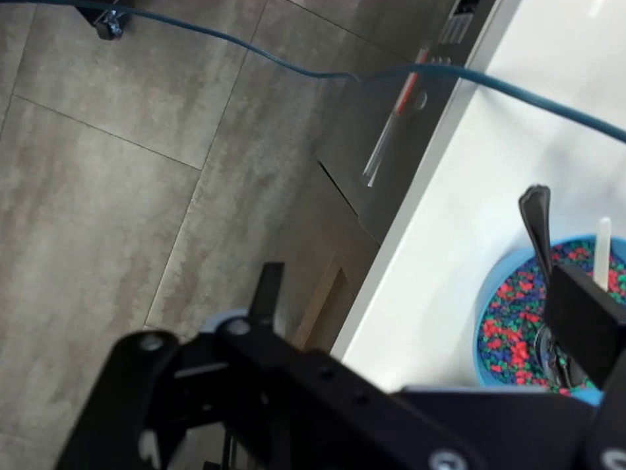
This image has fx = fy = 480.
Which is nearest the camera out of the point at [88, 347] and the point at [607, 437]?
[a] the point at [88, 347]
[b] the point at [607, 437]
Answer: [b]
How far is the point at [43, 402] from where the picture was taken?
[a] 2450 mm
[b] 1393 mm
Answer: [b]
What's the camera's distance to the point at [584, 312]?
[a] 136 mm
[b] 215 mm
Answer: [a]
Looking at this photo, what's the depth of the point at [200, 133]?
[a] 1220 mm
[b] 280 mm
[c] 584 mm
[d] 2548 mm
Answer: [a]
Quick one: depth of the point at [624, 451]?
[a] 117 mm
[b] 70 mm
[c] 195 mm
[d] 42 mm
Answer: [b]
